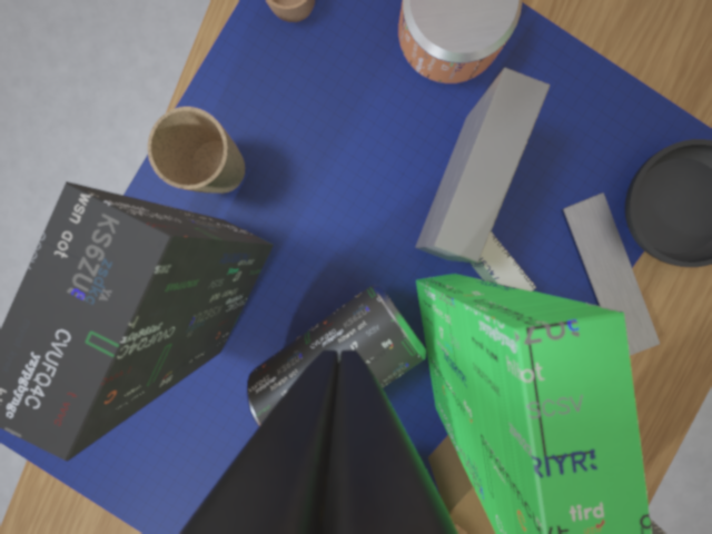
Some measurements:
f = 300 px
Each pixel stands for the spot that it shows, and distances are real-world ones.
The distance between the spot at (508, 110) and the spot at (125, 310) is 23 centimeters.
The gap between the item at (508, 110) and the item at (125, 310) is 12 centimeters.
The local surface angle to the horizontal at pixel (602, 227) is 0°.
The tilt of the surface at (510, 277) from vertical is 90°.
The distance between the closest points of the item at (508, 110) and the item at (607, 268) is 7 centimeters.
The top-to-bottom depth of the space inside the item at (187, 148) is 4 centimeters.
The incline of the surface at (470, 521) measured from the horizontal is 0°.
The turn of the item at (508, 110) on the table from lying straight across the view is 69°.
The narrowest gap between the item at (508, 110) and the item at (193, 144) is 15 centimeters.
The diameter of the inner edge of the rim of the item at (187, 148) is 5 centimeters.
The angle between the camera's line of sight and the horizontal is 87°.
